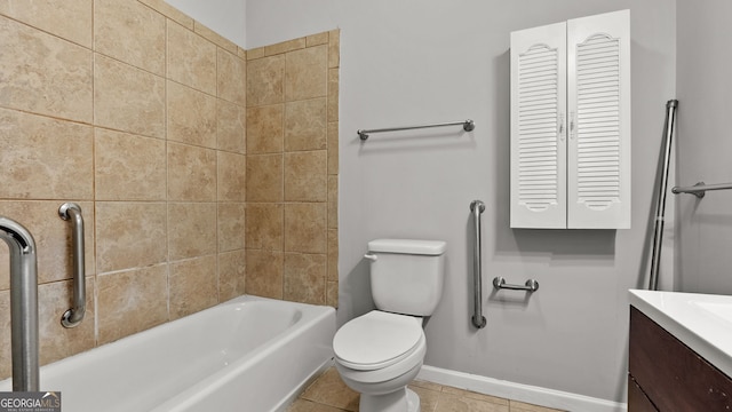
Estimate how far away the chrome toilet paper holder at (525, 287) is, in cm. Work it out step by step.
Endpoints: (492, 283), (539, 286)
Real span ≈ 23.3 cm
Span in pixels = √((539 − 492)² + (286 − 283)²) = 47 px
Focal length ≈ 330 px
Depth = focal length × real span / span in pixels = 330 × 23.3 / 47 = 163.6 cm
